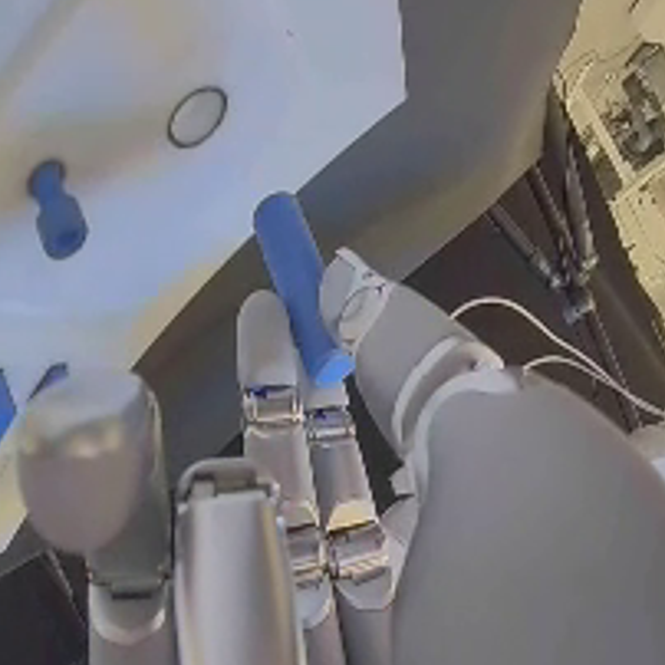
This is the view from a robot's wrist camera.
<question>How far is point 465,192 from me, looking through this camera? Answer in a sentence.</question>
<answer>The depth is 49.2 cm.</answer>
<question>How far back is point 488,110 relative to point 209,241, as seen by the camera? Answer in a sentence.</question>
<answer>It's 10.3 cm farther away.</answer>
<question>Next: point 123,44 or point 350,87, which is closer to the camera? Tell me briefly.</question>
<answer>point 123,44</answer>
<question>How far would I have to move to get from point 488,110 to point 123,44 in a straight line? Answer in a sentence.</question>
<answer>They're about 28.9 cm apart.</answer>
